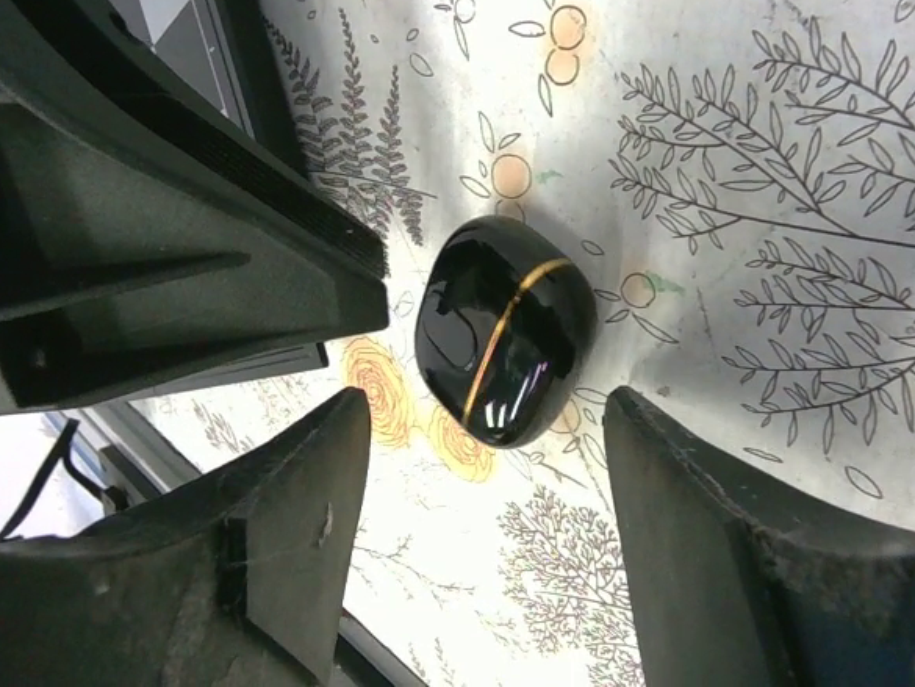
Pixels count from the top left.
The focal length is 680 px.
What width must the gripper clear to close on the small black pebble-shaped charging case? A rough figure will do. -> 40mm
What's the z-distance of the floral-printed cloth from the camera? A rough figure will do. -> 117mm
